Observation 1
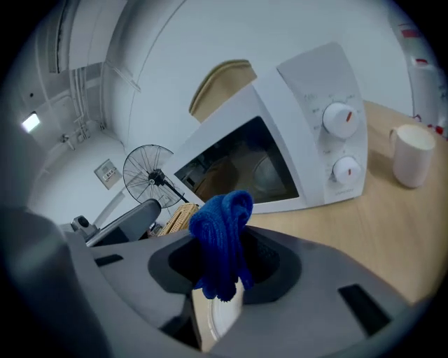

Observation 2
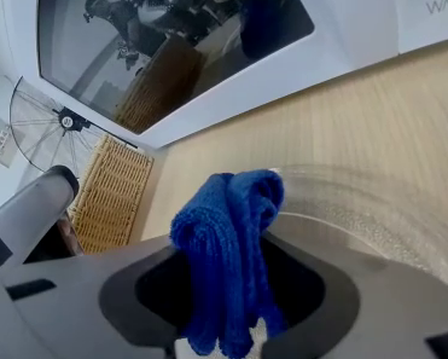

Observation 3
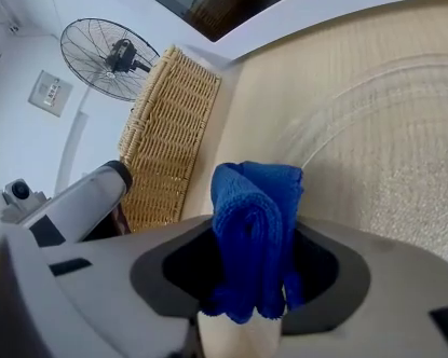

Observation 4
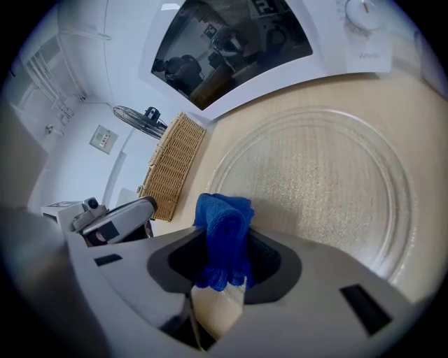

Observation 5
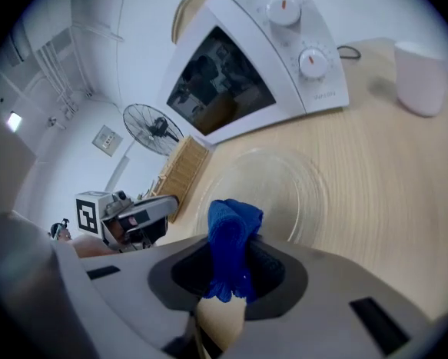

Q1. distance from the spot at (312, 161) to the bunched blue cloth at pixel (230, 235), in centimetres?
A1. 15.5 centimeters

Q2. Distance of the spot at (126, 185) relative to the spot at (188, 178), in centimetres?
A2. 261.0 centimeters

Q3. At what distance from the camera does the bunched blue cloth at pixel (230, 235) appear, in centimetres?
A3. 8.7 centimeters

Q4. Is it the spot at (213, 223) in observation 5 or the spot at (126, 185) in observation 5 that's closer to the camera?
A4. The spot at (213, 223) in observation 5

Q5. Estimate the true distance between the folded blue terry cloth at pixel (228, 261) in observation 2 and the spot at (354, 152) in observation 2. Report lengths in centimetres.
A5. 9.4 centimeters

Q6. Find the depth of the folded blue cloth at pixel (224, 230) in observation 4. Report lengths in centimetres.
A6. 8.2 centimeters

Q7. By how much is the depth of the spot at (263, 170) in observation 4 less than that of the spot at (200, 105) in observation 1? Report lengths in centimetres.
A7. 5.2 centimeters

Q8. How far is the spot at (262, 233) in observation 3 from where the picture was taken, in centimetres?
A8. 8.5 centimeters

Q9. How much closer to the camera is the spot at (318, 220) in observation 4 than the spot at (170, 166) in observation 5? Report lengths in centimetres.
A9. 29.5 centimeters

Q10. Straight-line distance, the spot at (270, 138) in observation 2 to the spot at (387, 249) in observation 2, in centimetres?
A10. 11.4 centimeters

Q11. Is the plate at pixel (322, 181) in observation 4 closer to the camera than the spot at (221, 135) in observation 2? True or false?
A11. True

